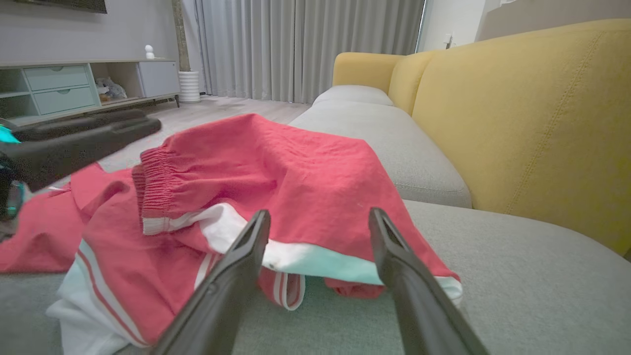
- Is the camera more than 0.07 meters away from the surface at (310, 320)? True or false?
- True.
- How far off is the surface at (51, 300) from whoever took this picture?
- 0.182 meters.
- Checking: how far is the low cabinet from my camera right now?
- 1.606 meters.
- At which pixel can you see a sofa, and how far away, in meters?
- (518, 123), 0.467 meters
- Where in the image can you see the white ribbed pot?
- (188, 87)
